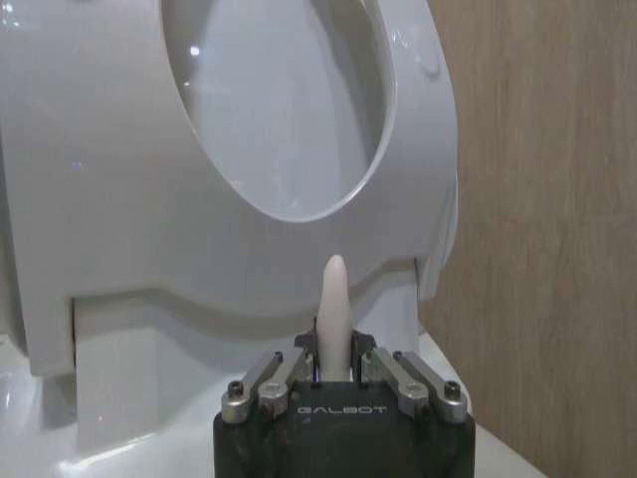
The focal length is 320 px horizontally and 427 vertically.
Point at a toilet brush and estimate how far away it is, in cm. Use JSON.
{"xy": [333, 317], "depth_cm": 18.2}
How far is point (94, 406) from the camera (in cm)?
19.0
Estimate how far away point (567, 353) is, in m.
0.517
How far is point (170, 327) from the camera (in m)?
0.218
